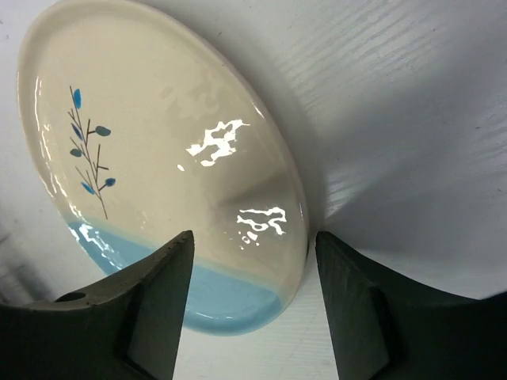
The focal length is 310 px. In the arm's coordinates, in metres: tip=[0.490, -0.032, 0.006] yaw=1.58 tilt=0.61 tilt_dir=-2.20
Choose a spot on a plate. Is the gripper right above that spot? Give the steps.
Plate: pixel (154, 144)
Where the gripper would land: (263, 229)
Gap right in the image ≈ -0.062 m
Gap up in the image ≈ 0.036 m
Image right, in the arm's axes = (cos(yaw), sin(yaw)) = (cos(1.58), sin(1.58)) = (-0.009, 1.000)
Image up, in the arm's axes = (-sin(yaw), cos(yaw)) = (-1.000, -0.009)
Move = gap right * image right + gap up * image up = -0.062 * (-0.009, 1.000) + 0.036 * (-1.000, -0.009) = (-0.035, -0.062) m
Goal = tip + move = (0.490, -0.032) + (-0.035, -0.062) = (0.455, -0.094) m
Length of the move = sqrt((-0.035)^2 + (-0.062)^2) = 0.071 m
Lined up (within 0.02 m)? 0.071 >= 0.02, so no
